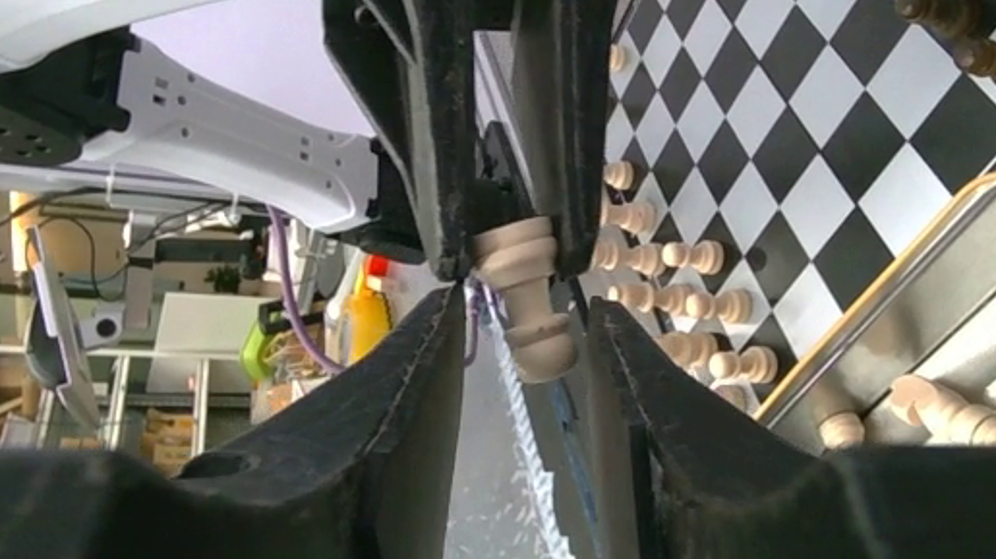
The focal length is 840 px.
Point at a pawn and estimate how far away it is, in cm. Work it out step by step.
Pixel: (940, 10)
Endpoints: (895, 13), (978, 17)
Apparent size = √((978 - 895)² + (17 - 13)²) = 83 px
Actual size ≈ 2.8 cm
Distance from the camera = focal length × actual size / apparent size = 840 × 2.8 / 83 = 28.3 cm
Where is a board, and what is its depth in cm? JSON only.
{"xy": [803, 122], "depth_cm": 35.5}
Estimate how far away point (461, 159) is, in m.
0.140
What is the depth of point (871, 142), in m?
0.318
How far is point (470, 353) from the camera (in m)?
0.695
